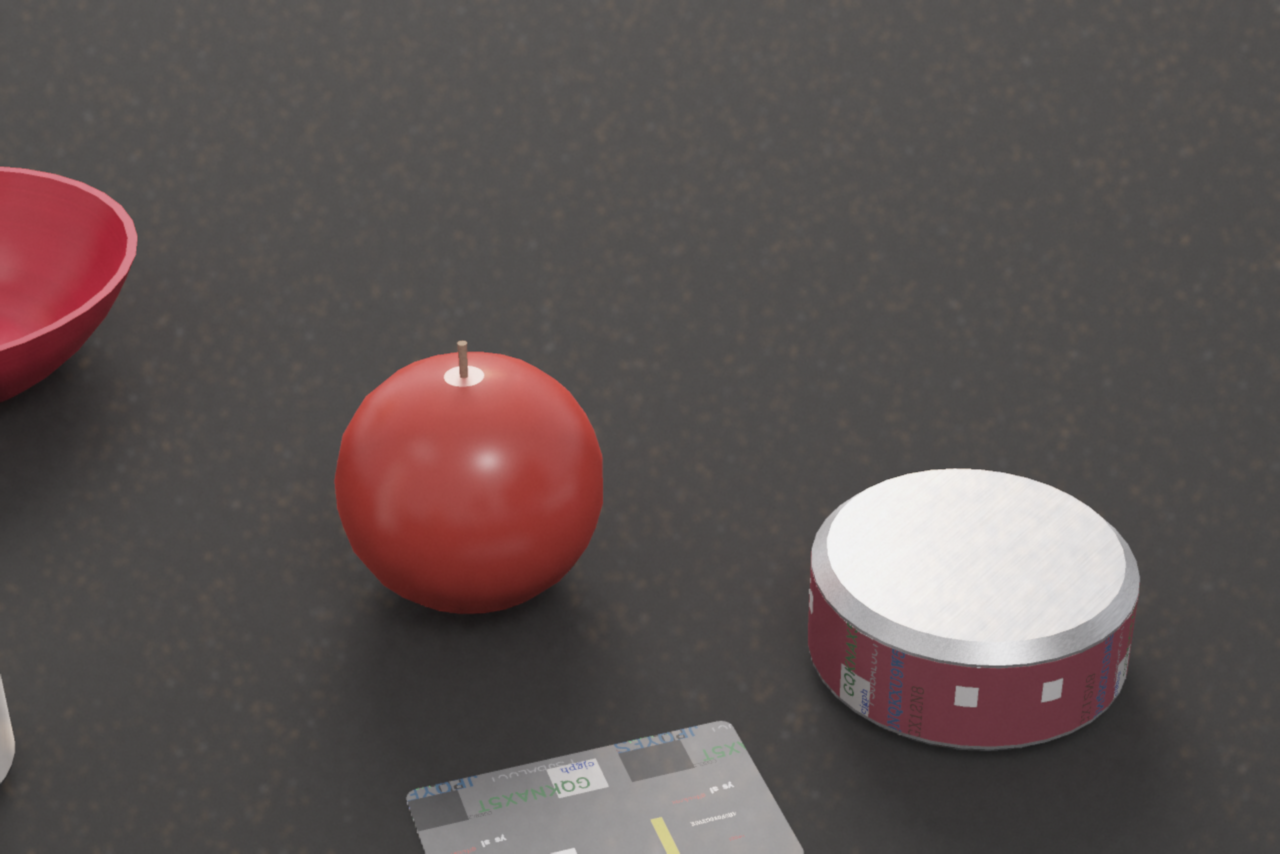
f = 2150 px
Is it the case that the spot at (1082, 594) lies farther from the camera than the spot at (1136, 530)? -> No.
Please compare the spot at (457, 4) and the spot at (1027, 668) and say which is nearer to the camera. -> It looks like the spot at (1027, 668) is nearer.
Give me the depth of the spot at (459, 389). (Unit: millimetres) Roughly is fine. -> It's about 568 millimeters away.
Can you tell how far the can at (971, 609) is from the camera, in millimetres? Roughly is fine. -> I'd estimate 539 millimeters.
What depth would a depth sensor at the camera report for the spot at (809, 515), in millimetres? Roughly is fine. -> Roughly 636 millimeters from the viewpoint.
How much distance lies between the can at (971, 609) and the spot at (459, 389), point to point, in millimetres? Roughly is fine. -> 145 millimeters or so.
